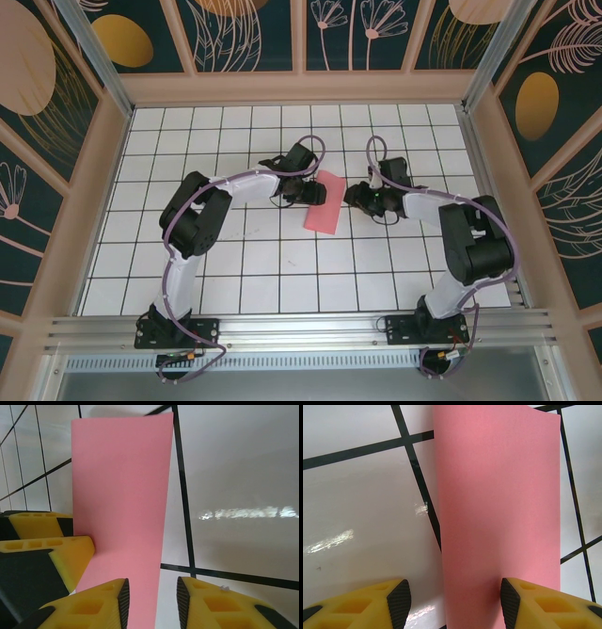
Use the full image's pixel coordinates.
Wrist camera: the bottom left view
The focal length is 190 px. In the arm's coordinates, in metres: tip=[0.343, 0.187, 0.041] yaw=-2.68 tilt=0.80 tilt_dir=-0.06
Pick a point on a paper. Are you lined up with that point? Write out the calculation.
Paper: at (122, 484)
Spot straight below the gripper: (185, 570)
Error right in the picture ≈ -0.048 m
Error up in the picture ≈ 0.055 m
Picture right, in the arm's axes = (cos(yaw), sin(yaw)) = (cos(-2.68), sin(-2.68)) = (-0.895, -0.445)
Picture up, in the arm's axes = (-sin(yaw), cos(yaw)) = (0.445, -0.895)
Move = error right · picture right + error up · picture up = -0.048 · (-0.895, -0.445) + 0.055 · (0.445, -0.895) = (0.067, -0.028) m
Target = tip + move = (0.343, 0.187) + (0.067, -0.028) = (0.410, 0.159) m
Distance to move = √(0.067² + (-0.028)²) = 0.073 m
Lined up (within 0.02 m)? 0.073 ≥ 0.02, so no
